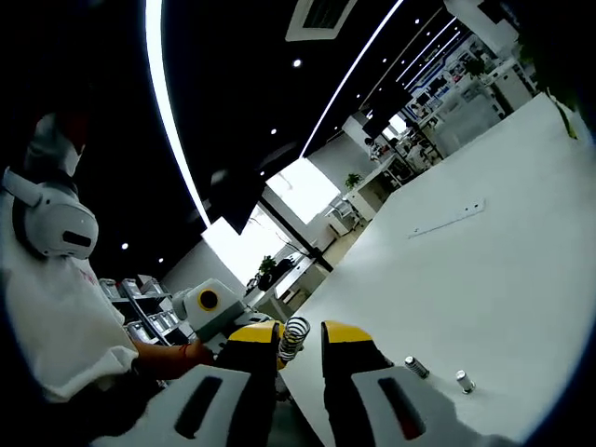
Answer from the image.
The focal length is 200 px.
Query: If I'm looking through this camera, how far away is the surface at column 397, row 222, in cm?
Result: 76 centimetres
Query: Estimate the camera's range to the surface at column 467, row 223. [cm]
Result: 35 centimetres
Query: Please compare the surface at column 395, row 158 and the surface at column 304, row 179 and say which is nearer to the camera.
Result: the surface at column 395, row 158
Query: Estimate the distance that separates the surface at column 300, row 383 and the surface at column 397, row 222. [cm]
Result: 69 centimetres
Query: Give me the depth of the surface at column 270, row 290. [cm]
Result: 221 centimetres
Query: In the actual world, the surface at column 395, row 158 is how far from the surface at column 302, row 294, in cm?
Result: 342 centimetres
